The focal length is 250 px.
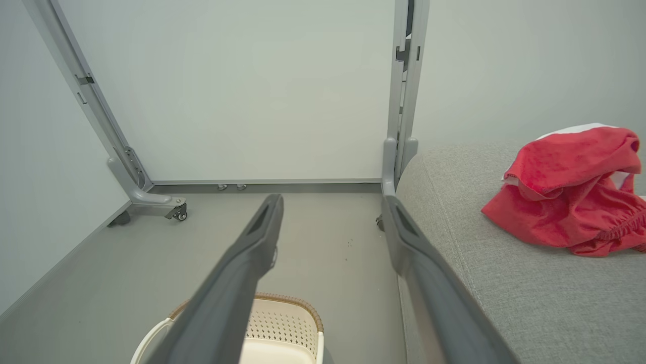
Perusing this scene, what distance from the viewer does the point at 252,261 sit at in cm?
7.8

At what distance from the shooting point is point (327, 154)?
33.84 inches

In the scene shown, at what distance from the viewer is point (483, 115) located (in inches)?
28.68

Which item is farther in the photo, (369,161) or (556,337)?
(369,161)

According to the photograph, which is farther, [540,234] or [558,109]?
[558,109]

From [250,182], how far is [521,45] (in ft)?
3.071

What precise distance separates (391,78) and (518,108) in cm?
38.3

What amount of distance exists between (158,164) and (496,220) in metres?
1.079

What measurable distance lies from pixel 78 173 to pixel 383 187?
3.126ft

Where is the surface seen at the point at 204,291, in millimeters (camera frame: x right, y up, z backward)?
(-31, -29, -64)

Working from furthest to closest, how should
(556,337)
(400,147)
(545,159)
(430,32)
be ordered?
(400,147) > (430,32) > (545,159) > (556,337)

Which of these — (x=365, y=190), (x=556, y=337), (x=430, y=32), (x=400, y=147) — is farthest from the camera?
(x=365, y=190)

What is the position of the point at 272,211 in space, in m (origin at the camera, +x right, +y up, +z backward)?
(-0.019, -0.012, -0.098)

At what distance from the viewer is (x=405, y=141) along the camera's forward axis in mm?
801

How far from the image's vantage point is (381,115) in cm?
76.7

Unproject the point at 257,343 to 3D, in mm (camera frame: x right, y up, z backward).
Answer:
(-140, -352, -531)

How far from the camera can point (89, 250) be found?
0.823m

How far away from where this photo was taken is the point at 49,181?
0.643m

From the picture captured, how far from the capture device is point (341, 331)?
1.796 feet

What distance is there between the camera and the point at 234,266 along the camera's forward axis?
73 mm

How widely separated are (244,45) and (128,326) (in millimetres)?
797

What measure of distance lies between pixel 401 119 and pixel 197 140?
706mm

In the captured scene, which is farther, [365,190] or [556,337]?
[365,190]
